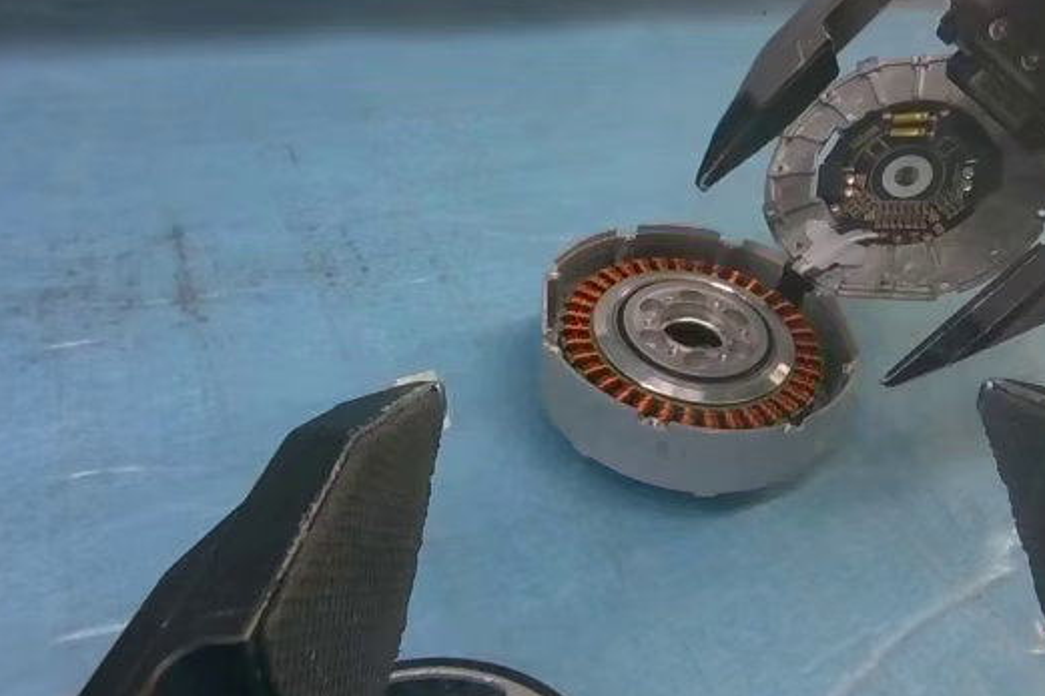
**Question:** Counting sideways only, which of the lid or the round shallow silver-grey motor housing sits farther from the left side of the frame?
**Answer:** the lid

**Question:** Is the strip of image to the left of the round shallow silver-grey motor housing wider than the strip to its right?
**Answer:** yes

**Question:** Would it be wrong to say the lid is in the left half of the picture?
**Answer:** yes

